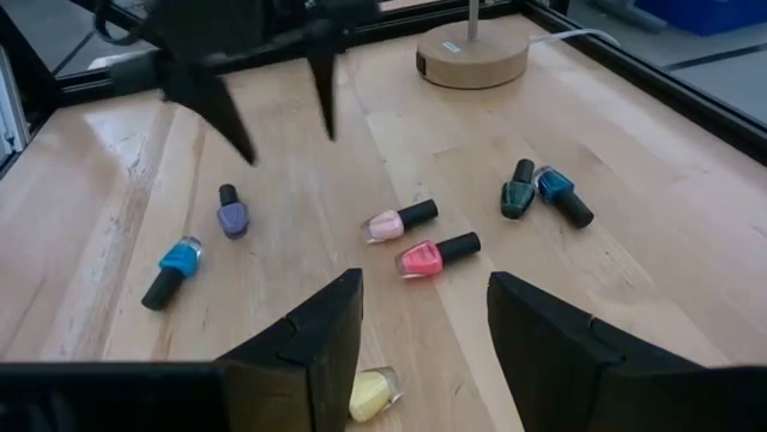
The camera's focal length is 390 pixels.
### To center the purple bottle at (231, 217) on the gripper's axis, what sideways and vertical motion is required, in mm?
Move 140 millimetres left and 59 millimetres down.

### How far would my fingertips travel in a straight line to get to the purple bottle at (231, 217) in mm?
About 258 millimetres from the purple bottle at (231, 217).

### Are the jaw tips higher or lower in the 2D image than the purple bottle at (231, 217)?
The jaw tips are lower in the 2D image.

